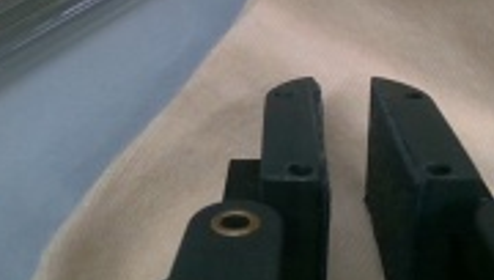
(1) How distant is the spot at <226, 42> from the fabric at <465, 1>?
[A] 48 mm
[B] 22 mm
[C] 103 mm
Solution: [A] 48 mm
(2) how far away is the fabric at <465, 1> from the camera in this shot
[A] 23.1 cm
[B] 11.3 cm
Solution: [B] 11.3 cm
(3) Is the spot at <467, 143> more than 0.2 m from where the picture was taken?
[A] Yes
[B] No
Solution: [B] No
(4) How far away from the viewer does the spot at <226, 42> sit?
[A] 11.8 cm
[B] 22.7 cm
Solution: [A] 11.8 cm
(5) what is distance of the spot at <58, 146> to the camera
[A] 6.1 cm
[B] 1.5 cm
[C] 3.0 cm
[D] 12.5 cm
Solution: [D] 12.5 cm
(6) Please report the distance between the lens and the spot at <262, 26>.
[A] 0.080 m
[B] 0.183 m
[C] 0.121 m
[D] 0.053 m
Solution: [C] 0.121 m
